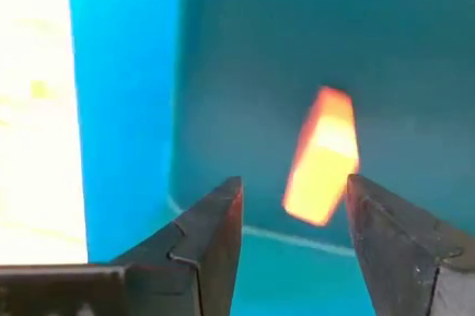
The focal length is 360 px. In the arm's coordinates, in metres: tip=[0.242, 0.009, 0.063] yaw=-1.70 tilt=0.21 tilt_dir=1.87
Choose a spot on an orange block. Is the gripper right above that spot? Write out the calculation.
Orange block: at (322, 155)
Spot straight below the gripper: (303, 173)
Error right in the picture ≈ 0.006 m
Error up in the picture ≈ 0.007 m
Picture right, in the arm's axes = (cos(yaw), sin(yaw)) = (cos(-1.70), sin(-1.70)) = (-0.129, -0.992)
Picture up, in the arm's axes = (-sin(yaw), cos(yaw)) = (0.992, -0.129)
Move = error right * picture right + error up * picture up = 0.006 * (-0.129, -0.992) + 0.007 * (0.992, -0.129) = (0.006, -0.007) m
Goal = tip + move = (0.242, 0.009) + (0.006, -0.007) = (0.248, 0.002) m
Distance to move = sqrt(0.006^2 + (-0.007)^2) = 0.009 m
Lined up (within 0.02 m)? 0.009 < 0.02, so yes
